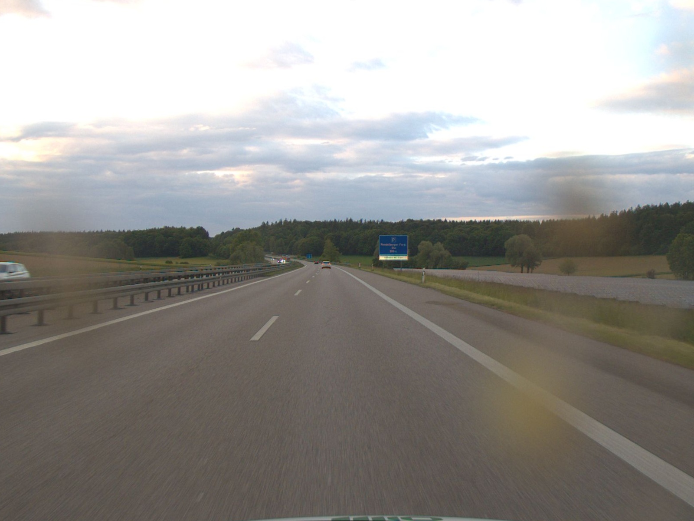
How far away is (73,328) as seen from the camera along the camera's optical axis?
16.1m

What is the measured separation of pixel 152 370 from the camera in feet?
31.8

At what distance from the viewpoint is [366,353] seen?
11.6 metres

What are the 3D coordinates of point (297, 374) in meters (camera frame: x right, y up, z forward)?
(-0.67, -1.45, 9.40)

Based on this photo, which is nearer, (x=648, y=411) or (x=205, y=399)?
(x=648, y=411)

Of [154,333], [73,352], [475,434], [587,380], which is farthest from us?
[154,333]

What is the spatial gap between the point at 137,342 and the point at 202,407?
20.8 ft

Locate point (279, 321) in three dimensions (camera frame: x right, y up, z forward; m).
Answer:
(-1.67, -1.45, 17.50)

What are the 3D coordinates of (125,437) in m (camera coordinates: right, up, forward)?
(-1.91, -1.45, 6.06)

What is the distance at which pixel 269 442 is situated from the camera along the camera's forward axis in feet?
19.4

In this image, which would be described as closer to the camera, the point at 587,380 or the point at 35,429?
the point at 35,429

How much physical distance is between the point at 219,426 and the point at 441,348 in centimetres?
652

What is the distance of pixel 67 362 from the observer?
10.5 metres

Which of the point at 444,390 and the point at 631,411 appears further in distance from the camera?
the point at 444,390

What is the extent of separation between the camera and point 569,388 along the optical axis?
8488 millimetres

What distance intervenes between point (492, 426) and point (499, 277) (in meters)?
25.7

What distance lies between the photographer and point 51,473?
16.5 ft

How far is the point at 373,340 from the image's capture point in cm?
1342

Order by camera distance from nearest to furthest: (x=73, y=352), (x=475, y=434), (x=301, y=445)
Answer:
(x=301, y=445), (x=475, y=434), (x=73, y=352)

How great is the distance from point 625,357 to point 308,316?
9.62 m

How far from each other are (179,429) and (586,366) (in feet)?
20.9

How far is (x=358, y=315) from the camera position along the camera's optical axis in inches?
757

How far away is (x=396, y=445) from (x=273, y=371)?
4.00 metres
